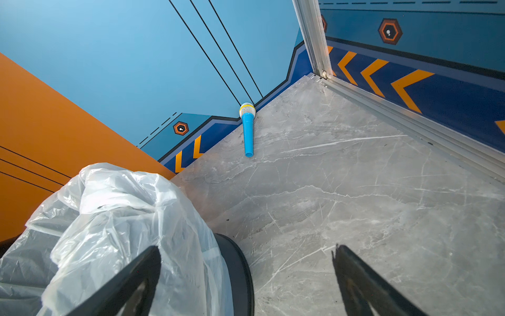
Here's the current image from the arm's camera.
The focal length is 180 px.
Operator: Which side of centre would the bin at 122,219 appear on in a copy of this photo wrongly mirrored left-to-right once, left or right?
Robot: right
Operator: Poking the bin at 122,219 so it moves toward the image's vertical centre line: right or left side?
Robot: left
